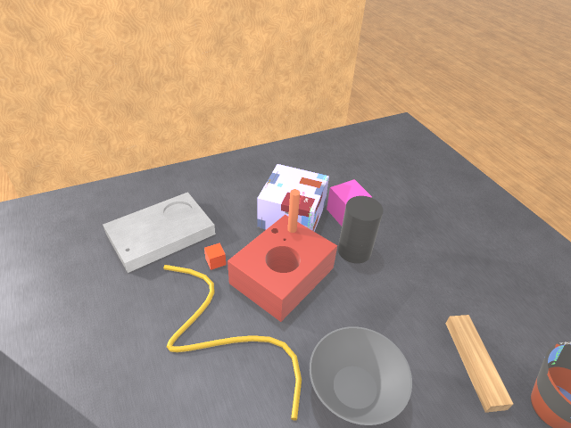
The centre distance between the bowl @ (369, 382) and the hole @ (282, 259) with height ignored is 15.7 cm.
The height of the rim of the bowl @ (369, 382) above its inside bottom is 3.3 cm.
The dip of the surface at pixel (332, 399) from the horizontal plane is 48 degrees.
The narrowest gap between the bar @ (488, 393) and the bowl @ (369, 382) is 8.0 cm.
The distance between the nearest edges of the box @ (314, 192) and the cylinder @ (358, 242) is 3.9 cm.
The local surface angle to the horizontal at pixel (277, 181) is 0 degrees.
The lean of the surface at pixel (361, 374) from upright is 89 degrees.
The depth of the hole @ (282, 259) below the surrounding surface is 4.2 cm.
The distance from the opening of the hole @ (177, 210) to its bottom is 0.5 cm.
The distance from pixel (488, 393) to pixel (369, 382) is 11.9 cm.
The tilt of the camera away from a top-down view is 47 degrees.
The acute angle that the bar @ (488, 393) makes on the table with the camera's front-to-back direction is 9 degrees.
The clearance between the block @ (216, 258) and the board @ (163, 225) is 3.2 cm.
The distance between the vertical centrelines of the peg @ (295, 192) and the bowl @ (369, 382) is 19.9 cm.
